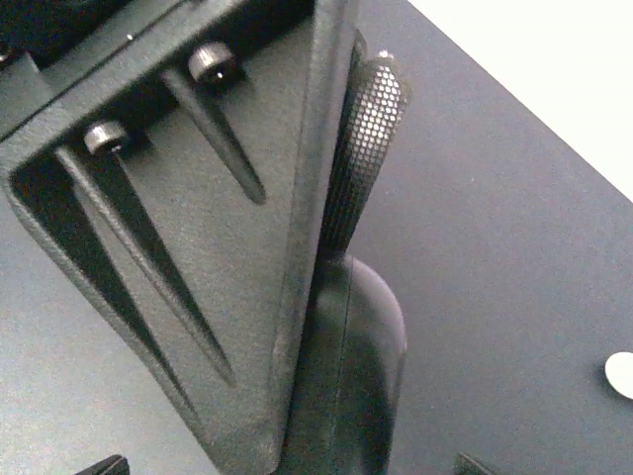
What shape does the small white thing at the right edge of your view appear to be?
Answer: It looks round, though it is partly cut off by the edge of the view.
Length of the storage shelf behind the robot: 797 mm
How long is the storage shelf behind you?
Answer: 797 mm
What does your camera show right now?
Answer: A black gripper part with two screws is in front of a dark, rounded object on a dark grey surface, with a small white object off to the right.
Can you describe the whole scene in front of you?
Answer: A black, ribbed gripper part with two metal screws fills much of the left side, with a textured mesh-like piece showing behind it. Beside it is a smooth dark object with a rounded end, partly hidden by the gripper. The surface around them is dark grey, with a bright white area in the upper right corner and a small white object at the right edge.
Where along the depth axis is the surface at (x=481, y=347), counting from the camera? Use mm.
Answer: 395
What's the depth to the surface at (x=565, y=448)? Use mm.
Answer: 366
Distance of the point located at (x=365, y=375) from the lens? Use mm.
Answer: 84
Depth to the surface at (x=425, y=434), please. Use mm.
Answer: 340
